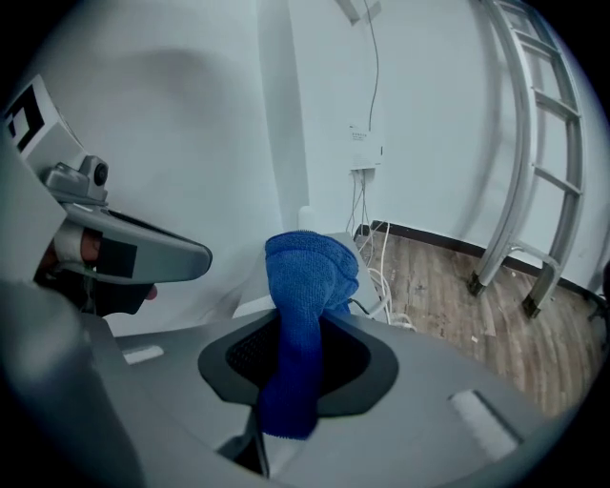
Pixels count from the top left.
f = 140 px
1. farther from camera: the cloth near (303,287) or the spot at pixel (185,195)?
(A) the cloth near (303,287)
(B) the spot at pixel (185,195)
(B)
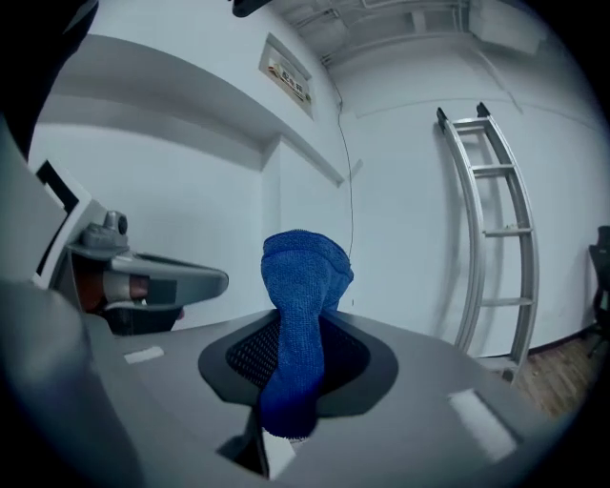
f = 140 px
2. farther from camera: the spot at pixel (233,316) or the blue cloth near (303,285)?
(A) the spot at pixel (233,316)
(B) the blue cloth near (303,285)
(A)
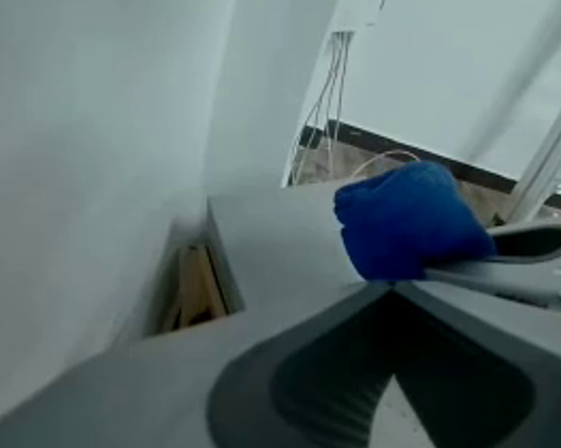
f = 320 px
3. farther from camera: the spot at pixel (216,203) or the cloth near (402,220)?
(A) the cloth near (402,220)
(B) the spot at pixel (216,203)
(B)
